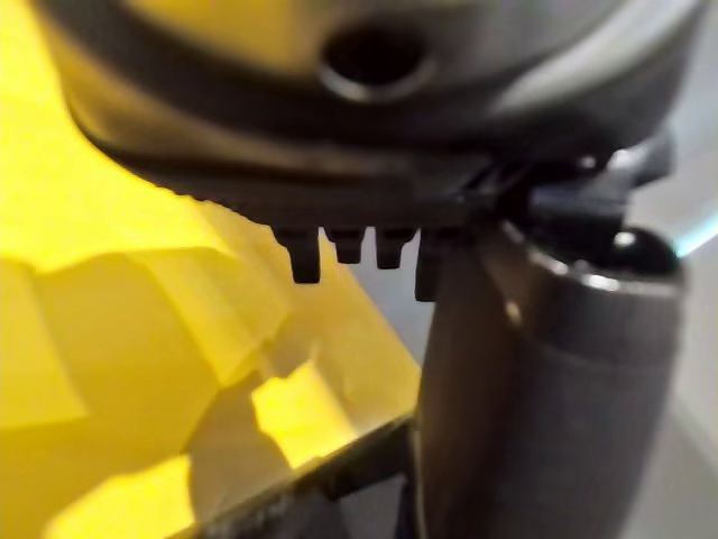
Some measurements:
Please determine whether pixel (98,157) is closer to the camera than pixel (83,451). Return JSON.
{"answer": false}
At what distance from the camera does pixel (424,445) appear, in m? Return JSON.
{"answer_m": 0.080}
Can you tell how far pixel (201,94) is from the camera, in m? Return JSON.
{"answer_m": 0.053}
How far is pixel (463,451) from where the picture was taken, in m? Return JSON.
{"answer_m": 0.066}
What's the camera's distance to pixel (310,282), in m? Return JSON.
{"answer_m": 0.137}
how far is pixel (463,451) from pixel (310,282) in real life
Use m. Return JSON.
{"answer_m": 0.091}
Depth of pixel (458,469) from the viewer, in m? Return JSON.
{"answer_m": 0.067}
